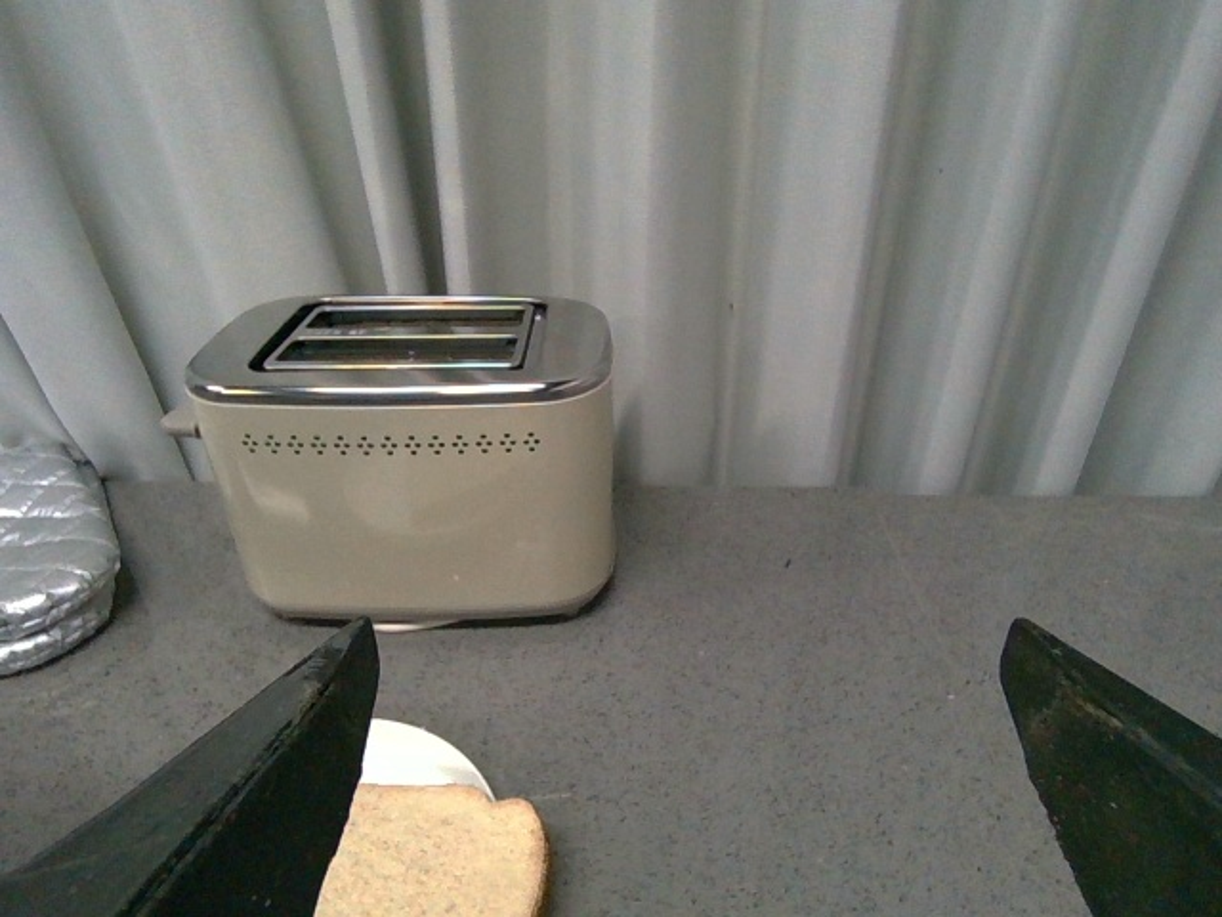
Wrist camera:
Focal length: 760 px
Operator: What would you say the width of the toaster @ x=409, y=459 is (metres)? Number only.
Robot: 0.239
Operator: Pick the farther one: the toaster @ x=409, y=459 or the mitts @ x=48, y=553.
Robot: mitts
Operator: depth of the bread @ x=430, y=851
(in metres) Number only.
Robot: 0.349
